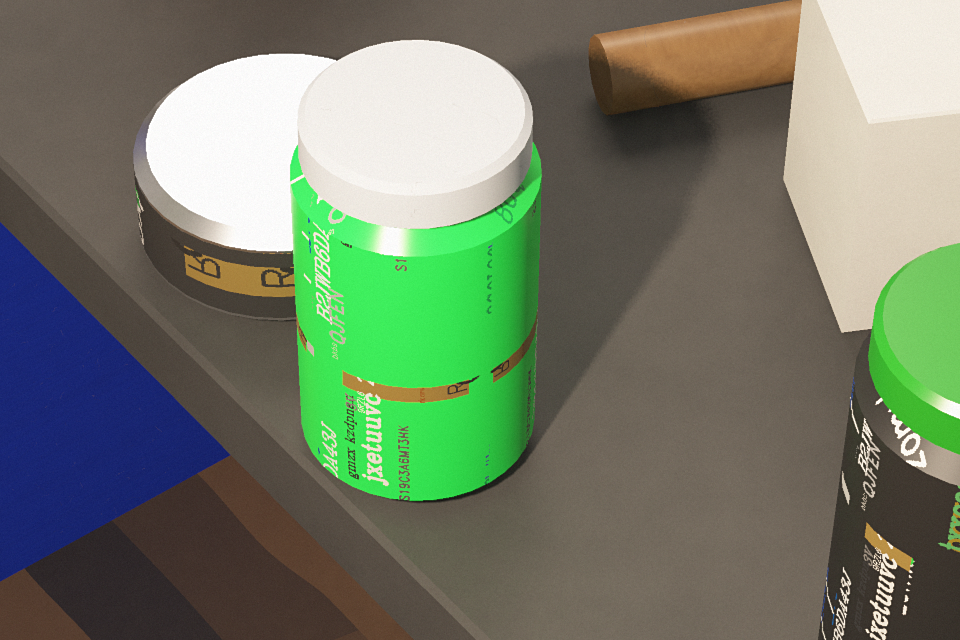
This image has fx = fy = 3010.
- farther from camera: the jar seen at (416, 268) or point (789, 0)?
= point (789, 0)
- Who is nearer to the camera, point (690, 491) or point (41, 558)?
= point (690, 491)
- Which of these is closer to the viewer: point (851, 44) or point (926, 457)?
= point (926, 457)
- For the log: distance between point (542, 233) and the jar seen at (416, 268) (centimeters)? A rough figure will do. Just the number.
= 15
- is the camera less than 180cm away from point (542, 233)
True or false?
= True
- Report the point-to-point distance between point (851, 44) and point (62, 254). Answer in centimeters. A rough figure will do. Just the number.
= 25
- How far apart are point (690, 491) and point (789, 0) in real space, point to point (centimeters)? A rough figure will do. Just the number.
= 22
- Point (62, 254): less than 200cm from camera? True or false?
= True
